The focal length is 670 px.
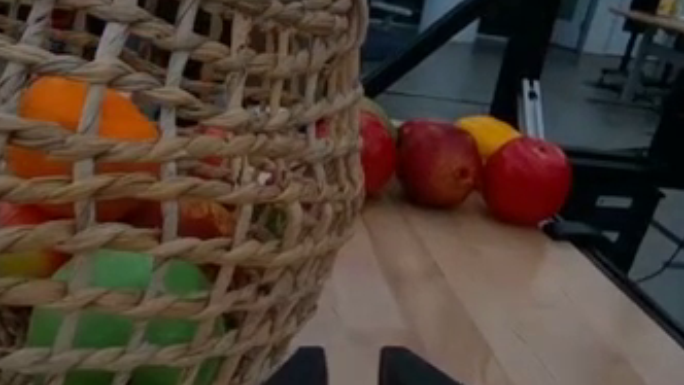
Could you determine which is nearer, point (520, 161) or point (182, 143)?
point (182, 143)

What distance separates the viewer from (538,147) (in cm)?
63.2

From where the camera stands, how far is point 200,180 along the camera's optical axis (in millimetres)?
120

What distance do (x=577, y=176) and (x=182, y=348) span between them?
2.315 ft

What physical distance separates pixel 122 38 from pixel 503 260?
0.483 meters

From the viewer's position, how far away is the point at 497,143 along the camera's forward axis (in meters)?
0.683

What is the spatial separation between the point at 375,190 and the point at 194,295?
1.758ft

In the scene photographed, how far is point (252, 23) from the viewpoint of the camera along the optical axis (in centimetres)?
13.0

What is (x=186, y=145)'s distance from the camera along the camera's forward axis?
0.118 meters

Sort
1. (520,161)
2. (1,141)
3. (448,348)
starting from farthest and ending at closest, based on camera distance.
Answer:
1. (520,161)
2. (448,348)
3. (1,141)

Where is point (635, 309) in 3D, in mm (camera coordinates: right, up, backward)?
(220, -89, -507)

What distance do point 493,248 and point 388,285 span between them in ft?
0.439

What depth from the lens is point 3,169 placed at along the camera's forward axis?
10.5 centimetres

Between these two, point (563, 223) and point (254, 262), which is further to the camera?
point (563, 223)

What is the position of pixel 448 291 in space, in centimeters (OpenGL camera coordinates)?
(7.7, -7.3, -48.9)

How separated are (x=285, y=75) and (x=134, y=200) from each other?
0.041 metres

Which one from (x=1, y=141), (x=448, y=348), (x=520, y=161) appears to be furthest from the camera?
(x=520, y=161)

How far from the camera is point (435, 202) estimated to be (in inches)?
25.64

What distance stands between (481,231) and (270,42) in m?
0.499

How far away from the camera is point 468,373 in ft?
1.294

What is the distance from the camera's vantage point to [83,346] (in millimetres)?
112

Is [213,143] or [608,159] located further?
[608,159]

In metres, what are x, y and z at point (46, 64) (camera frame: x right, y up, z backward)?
(-0.048, 0.021, -0.108)
